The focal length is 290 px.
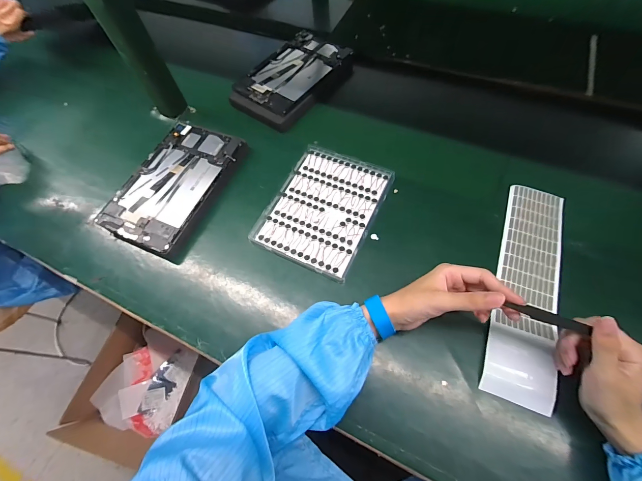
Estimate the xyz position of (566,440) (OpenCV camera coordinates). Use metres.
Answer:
(0.276, 0.224, 0.331)

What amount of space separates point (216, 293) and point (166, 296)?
7.8 cm

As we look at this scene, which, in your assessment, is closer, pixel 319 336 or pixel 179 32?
pixel 319 336

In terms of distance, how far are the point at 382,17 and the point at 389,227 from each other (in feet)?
1.820

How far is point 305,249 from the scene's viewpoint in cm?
45.5

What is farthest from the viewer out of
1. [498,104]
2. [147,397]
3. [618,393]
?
[147,397]

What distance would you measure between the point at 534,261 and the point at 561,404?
0.183 metres

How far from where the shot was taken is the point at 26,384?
1.064 metres

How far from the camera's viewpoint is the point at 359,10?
2.336ft

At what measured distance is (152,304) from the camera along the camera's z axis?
440mm

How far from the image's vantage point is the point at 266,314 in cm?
42.0

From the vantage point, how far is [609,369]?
292mm

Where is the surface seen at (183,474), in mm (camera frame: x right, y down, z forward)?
(-114, 194, 244)

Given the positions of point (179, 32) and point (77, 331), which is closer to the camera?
point (77, 331)

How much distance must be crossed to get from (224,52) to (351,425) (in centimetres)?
151.2

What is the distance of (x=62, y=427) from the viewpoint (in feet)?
2.339

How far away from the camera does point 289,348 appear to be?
0.329 m

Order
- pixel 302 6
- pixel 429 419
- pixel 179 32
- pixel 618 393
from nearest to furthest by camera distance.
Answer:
pixel 618 393
pixel 429 419
pixel 302 6
pixel 179 32

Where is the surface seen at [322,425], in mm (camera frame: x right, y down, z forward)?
(1, 215, 342)

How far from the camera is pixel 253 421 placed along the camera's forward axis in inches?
12.35

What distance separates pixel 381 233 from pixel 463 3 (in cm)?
68.8

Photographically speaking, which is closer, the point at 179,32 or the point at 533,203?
the point at 533,203

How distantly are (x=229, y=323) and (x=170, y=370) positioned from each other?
0.607 m
